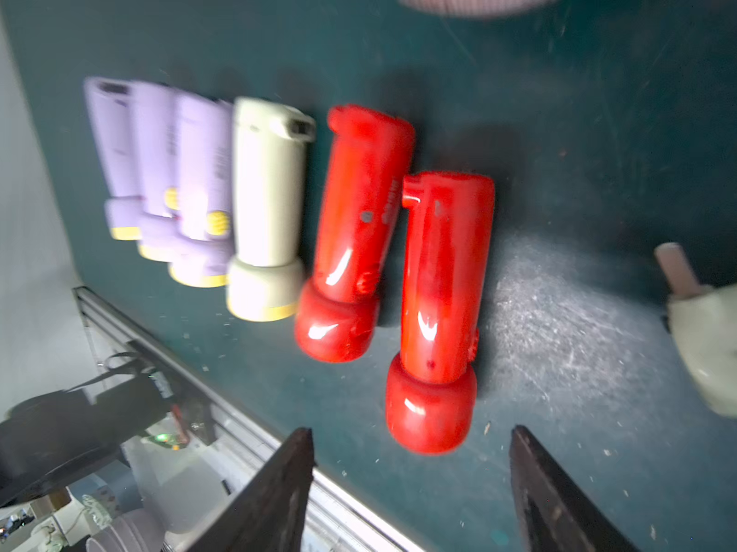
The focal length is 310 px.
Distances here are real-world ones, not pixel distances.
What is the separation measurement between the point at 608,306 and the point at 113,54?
0.46m

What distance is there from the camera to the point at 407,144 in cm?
13.9

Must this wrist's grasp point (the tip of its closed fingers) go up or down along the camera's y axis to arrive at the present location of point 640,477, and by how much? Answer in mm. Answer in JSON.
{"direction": "down", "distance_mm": 39}

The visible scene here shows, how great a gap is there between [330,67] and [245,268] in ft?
0.40

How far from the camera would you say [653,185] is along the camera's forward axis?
0.340 ft

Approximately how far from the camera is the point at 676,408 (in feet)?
0.38

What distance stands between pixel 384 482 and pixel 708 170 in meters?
0.26

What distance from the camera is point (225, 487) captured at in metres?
0.44

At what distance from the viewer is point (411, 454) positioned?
21.8cm

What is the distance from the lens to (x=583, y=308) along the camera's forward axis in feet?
0.42

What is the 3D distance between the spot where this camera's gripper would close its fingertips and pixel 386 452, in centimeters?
15.7

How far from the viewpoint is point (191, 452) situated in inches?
18.94

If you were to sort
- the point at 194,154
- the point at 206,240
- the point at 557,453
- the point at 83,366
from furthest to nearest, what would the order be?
the point at 83,366, the point at 206,240, the point at 194,154, the point at 557,453

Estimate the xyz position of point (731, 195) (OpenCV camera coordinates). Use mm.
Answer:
(125, -26, 91)

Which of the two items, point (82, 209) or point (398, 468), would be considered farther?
point (82, 209)

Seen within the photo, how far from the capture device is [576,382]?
0.14m

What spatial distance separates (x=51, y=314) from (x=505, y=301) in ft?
2.41

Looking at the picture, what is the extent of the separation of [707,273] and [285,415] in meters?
0.31

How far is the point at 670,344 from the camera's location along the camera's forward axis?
11.2 centimetres

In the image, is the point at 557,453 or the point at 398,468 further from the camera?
the point at 398,468

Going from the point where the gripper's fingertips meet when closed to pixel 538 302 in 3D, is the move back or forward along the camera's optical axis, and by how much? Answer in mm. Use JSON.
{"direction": "forward", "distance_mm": 44}

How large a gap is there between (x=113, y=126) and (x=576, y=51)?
0.33 metres

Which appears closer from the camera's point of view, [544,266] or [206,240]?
[544,266]

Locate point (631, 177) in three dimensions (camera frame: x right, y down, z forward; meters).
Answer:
(0.101, -0.035, 0.107)

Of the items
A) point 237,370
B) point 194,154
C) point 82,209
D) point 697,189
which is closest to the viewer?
point 697,189

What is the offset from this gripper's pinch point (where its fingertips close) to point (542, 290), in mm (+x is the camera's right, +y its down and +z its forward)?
(70, -42, 42)

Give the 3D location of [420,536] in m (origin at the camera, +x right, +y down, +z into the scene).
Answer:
(0.041, 0.184, 0.236)
